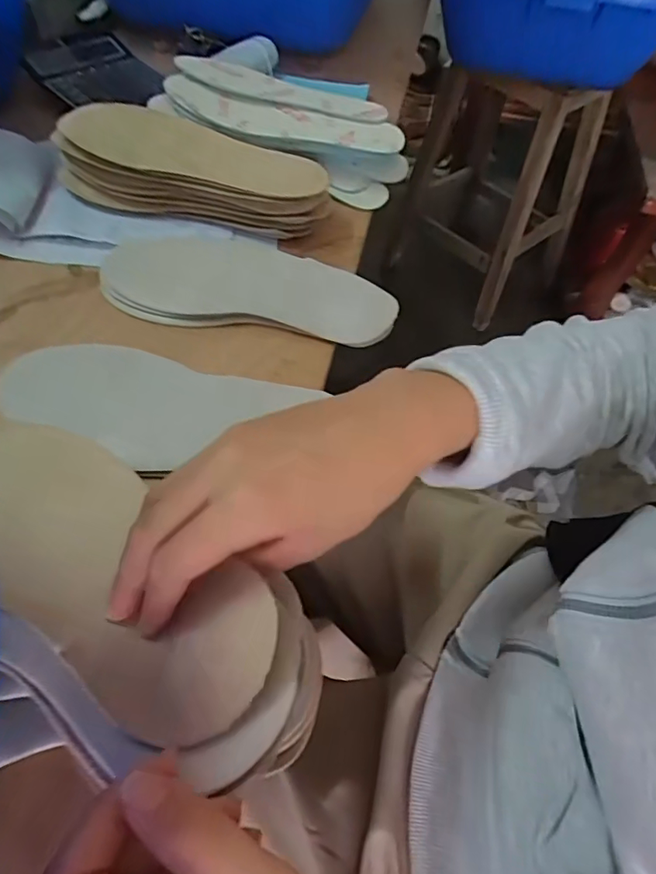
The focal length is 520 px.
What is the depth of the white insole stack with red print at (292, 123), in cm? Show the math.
Endpoints: (175, 58), (407, 174)
Physical span ≈ 27.5 cm
Apparent span = sqrt((407 - 175)^2 + (174 - 58)^2) = 259 px
Distance from the camera = focal length * physical span / apparent span = 520 * 27.5 / 259 = 55.2 cm
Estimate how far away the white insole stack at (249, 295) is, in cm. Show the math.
Endpoints: (99, 269), (398, 305)
Physical span ≈ 25.4 cm
Apparent span = sqrt((398 - 99)^2 + (305 - 269)^2) = 301 px
Distance from the camera = focal length * physical span / apparent span = 520 * 25.4 / 301 = 43.9 cm
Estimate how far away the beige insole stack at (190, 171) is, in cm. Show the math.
Endpoints: (53, 141), (328, 190)
Physical span ≈ 26.6 cm
Apparent span = sqrt((328 - 53)^2 + (190 - 141)^2) = 279 px
Distance from the camera = focal length * physical span / apparent span = 520 * 26.6 / 279 = 49.6 cm
